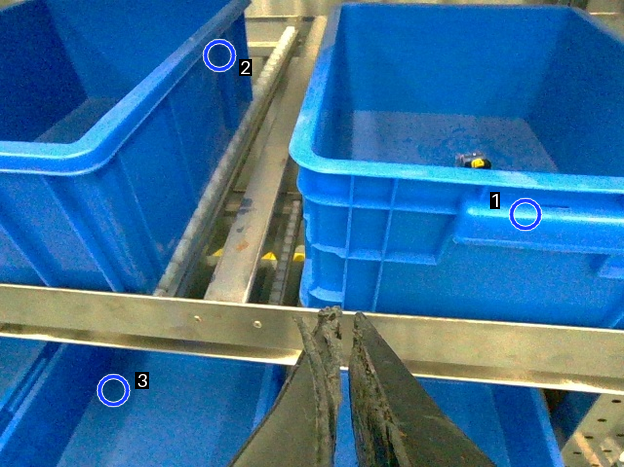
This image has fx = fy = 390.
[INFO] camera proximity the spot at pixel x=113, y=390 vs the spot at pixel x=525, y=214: the spot at pixel x=525, y=214
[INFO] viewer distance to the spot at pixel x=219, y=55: 504 millimetres
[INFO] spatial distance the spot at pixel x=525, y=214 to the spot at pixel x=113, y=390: 868 millimetres
